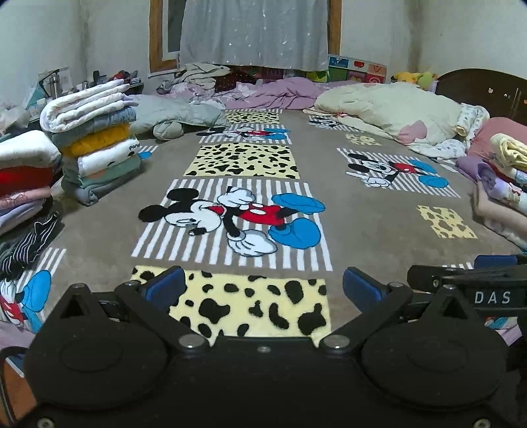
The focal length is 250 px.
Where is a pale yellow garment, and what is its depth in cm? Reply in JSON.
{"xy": [107, 137], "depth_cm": 47.3}
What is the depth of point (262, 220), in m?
0.455
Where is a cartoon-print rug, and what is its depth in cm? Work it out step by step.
Pixel: (231, 158)
Edge pixels: (194, 159), (295, 161)
Size in the image = √((295 − 194)² + (161 − 159)²) = 101 px
True size ≈ 29.9 cm
Distance from the camera = focal length × true size ÷ size in the image = 250 × 29.9 ÷ 101 = 74.0 cm
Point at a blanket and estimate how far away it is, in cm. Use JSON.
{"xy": [97, 161], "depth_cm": 46.5}
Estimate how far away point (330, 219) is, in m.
0.467
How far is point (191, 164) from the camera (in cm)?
67.4
